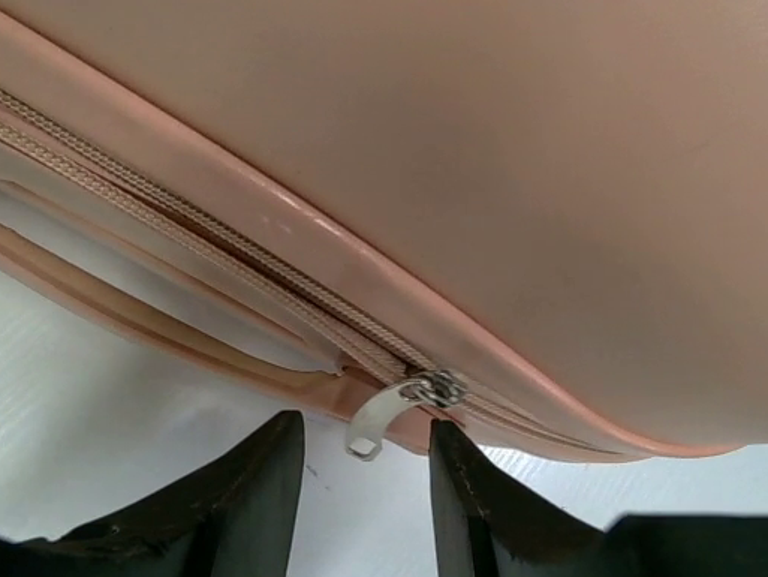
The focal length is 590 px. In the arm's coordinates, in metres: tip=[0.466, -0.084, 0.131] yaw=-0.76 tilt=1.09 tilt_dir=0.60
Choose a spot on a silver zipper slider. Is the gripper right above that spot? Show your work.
Silver zipper slider: at (436, 388)
Spot straight below the gripper: (360, 431)
Offset right in the picture ≈ 0.012 m
Offset up in the picture ≈ 0.010 m
Picture right, in the arm's axes = (cos(yaw), sin(yaw)) = (cos(-0.76), sin(-0.76)) = (0.725, -0.689)
Picture up, in the arm's axes = (-sin(yaw), cos(yaw)) = (0.689, 0.725)
Move = offset right * picture right + offset up * picture up = 0.012 * (0.725, -0.689) + 0.010 * (0.689, 0.725) = (0.016, -0.001) m
Goal = tip + move = (0.466, -0.084) + (0.016, -0.001) = (0.482, -0.085) m
Length of the move = sqrt(0.016^2 + (-0.001)^2) = 0.016 m
Lined up (within 0.02 m)? 0.016 < 0.02, so yes
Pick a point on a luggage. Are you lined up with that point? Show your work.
Luggage: at (562, 228)
Spot straight below the gripper: (360, 431)
Offset right in the picture ≈ 0.006 m
Offset up in the picture ≈ 0.028 m
Picture right, in the arm's axes = (cos(yaw), sin(yaw)) = (cos(-0.76), sin(-0.76)) = (0.725, -0.689)
Picture up, in the arm's axes = (-sin(yaw), cos(yaw)) = (0.689, 0.725)
Move = offset right * picture right + offset up * picture up = 0.006 * (0.725, -0.689) + 0.028 * (0.689, 0.725) = (0.024, 0.016) m
Goal = tip + move = (0.466, -0.084) + (0.024, 0.016) = (0.490, -0.068) m
Length of the move = sqrt(0.024^2 + 0.016^2) = 0.029 m
Lined up (within 0.02 m)? 0.029 >= 0.02, so no
